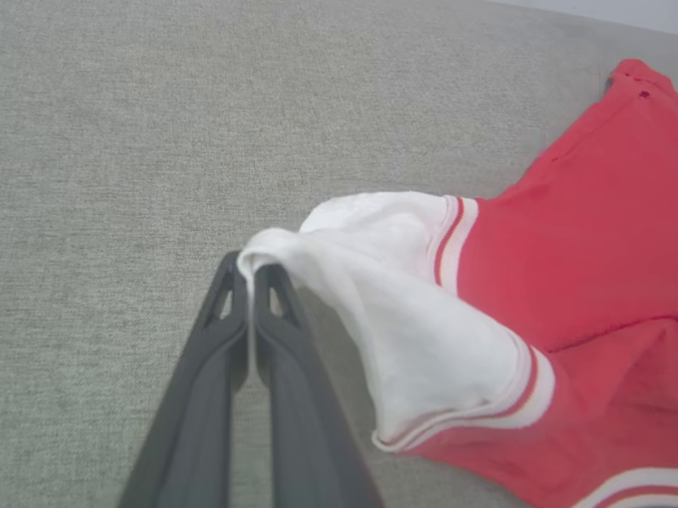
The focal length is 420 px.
Distance of the spot at pixel column 662, row 274 from the lens?

~238 millimeters

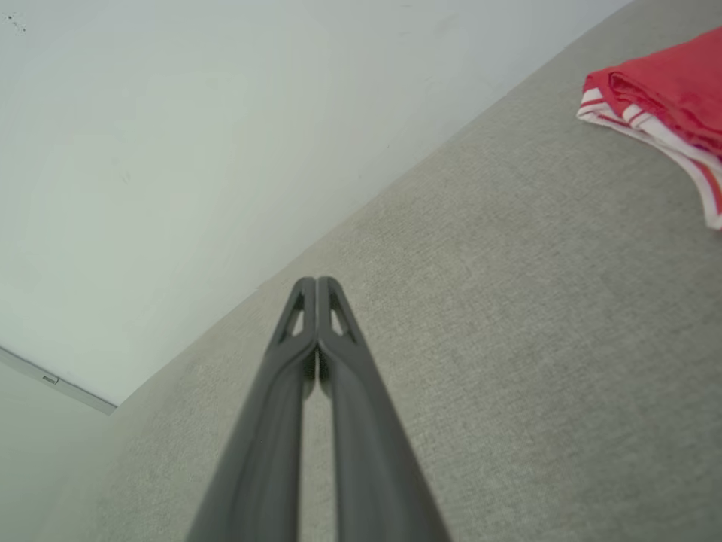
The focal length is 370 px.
Distance of the garment located at column 708, row 105 from the lens?

~185 millimeters

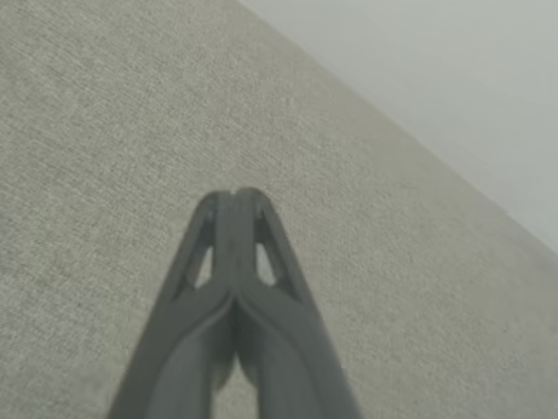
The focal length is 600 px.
Distance of the spot at pixel column 304, row 355 from the lens?

~73 millimeters

